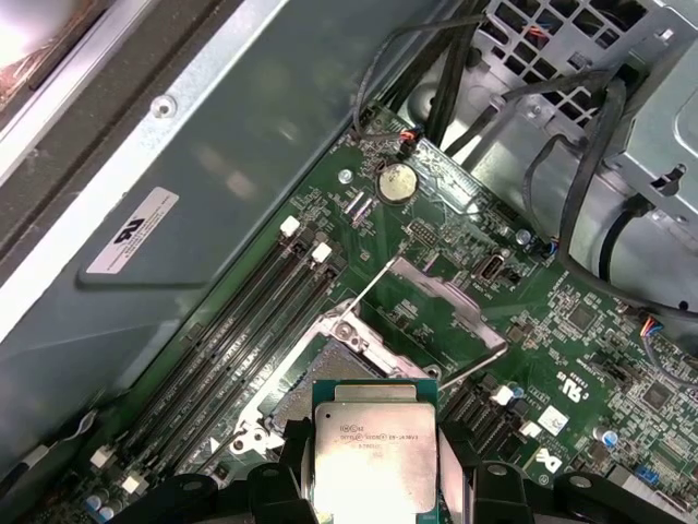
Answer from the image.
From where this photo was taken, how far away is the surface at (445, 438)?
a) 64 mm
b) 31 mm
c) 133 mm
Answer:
c
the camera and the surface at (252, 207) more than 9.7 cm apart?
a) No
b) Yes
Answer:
b
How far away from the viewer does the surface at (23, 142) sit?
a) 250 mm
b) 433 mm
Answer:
a
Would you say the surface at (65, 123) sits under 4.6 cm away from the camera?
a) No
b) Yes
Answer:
a
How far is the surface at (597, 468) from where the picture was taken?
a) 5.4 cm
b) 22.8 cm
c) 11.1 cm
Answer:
b
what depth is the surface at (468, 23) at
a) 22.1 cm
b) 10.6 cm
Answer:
a
